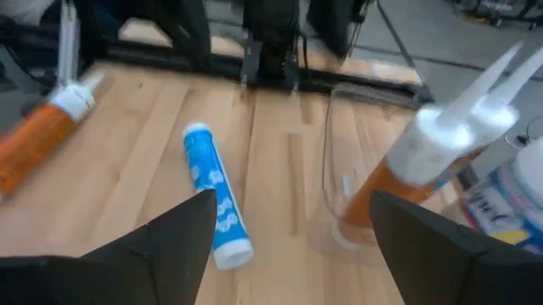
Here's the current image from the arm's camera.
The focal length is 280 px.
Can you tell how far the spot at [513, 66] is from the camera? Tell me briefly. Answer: Roughly 2.878 metres.
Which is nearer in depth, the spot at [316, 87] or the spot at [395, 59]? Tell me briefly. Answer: That would be the spot at [316, 87].
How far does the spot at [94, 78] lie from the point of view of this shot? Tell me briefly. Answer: The spot at [94, 78] sits about 0.519 metres away.
